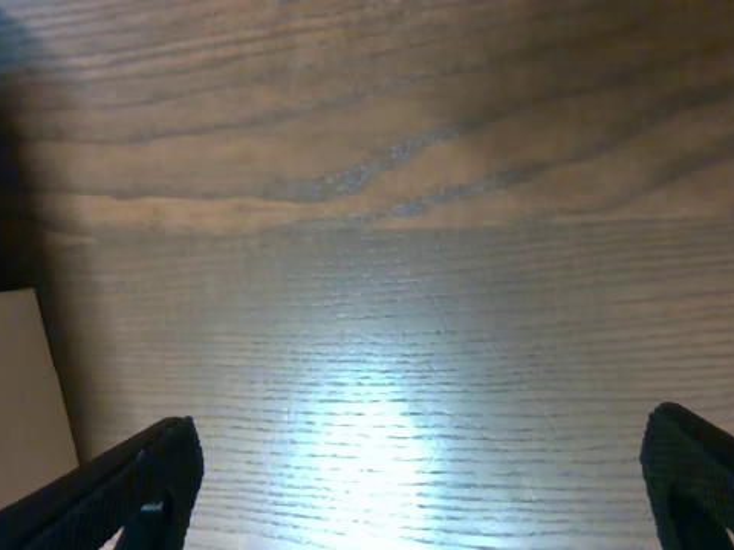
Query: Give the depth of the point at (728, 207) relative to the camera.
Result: 16.7 centimeters.
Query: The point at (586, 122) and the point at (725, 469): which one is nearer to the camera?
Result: The point at (725, 469).
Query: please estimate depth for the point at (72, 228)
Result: 25.7 centimeters.
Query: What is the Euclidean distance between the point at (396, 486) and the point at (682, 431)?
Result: 16.3 centimeters.
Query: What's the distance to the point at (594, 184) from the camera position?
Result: 18.0 centimeters.
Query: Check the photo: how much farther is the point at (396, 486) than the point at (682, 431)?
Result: 14.3 centimeters.
